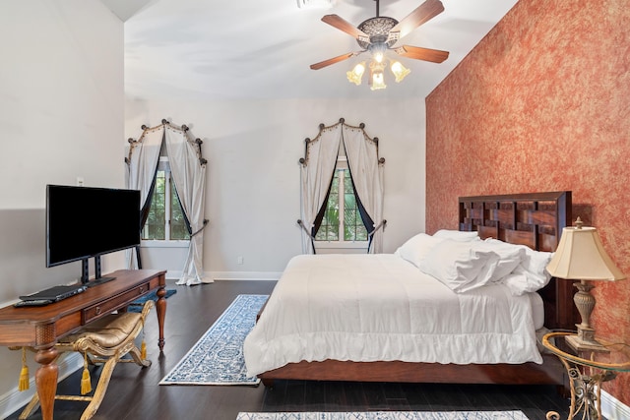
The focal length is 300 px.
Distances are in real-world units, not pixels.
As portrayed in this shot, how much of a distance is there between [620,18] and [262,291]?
436 cm

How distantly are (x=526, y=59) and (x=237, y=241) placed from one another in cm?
435

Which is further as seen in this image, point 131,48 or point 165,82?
point 165,82

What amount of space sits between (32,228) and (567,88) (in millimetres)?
3821

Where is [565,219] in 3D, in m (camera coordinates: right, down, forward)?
(1.66, 0.07, 1.99)

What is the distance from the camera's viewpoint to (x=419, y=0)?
8.57ft

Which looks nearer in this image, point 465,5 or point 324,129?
point 465,5

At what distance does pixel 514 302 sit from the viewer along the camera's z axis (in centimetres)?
201

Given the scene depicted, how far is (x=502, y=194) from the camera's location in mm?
2881

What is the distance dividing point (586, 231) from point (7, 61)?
137 inches

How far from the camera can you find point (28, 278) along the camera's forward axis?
79.5 inches

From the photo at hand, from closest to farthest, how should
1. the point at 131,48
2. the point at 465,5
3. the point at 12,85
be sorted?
1. the point at 12,85
2. the point at 465,5
3. the point at 131,48

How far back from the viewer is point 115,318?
2.24 meters

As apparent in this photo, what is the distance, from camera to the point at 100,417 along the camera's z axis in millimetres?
1860

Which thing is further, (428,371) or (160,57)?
(160,57)

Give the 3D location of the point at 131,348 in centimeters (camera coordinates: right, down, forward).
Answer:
(-134, 101, 219)

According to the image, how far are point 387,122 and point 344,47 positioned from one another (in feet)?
6.08

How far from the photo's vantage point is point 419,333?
2008 mm

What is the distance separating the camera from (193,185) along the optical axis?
496 centimetres

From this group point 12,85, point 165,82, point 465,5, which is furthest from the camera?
point 165,82

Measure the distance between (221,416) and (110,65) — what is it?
119 inches

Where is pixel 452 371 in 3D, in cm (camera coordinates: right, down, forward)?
(92, 108, 200)

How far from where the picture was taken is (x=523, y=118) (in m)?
2.58
